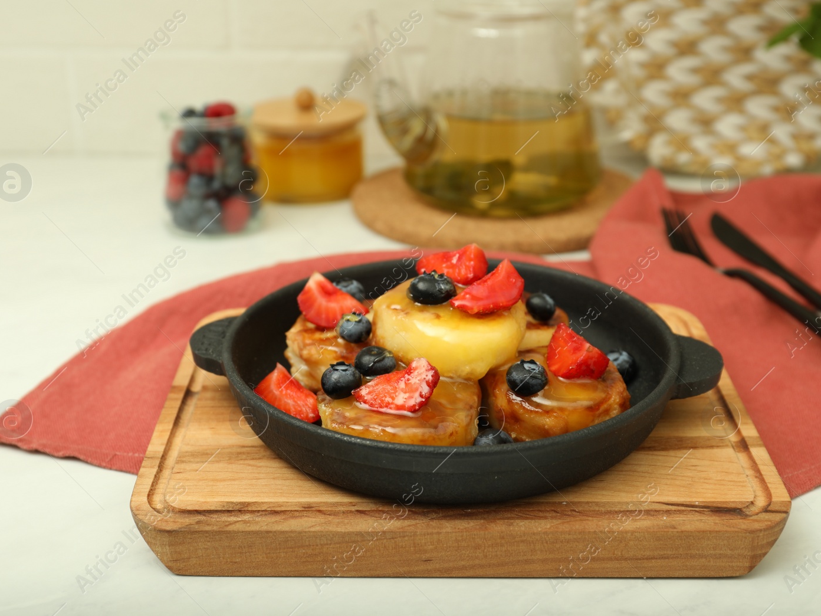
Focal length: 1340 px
How wide is the glass jar of berries located at x=212, y=172 from the gripper's point of view in meters? -> 0.060m
Who is nearer to the camera, the jar lid located at x=306, y=115 or the golden pancake located at x=552, y=402? -> The golden pancake is in front.
What does the glass jar of berries located at x=212, y=172 measure lengthwise in meters? -> I'd put the glass jar of berries located at x=212, y=172 at 0.087m.
What width must the gripper clear to close on the honey jar located at x=308, y=148 in meters? -> Around 0.080m, I'd say.
Between the golden pancake located at x=552, y=402 and the round wooden trivet located at x=487, y=232, which object is physically bigger? -> The round wooden trivet is physically larger.
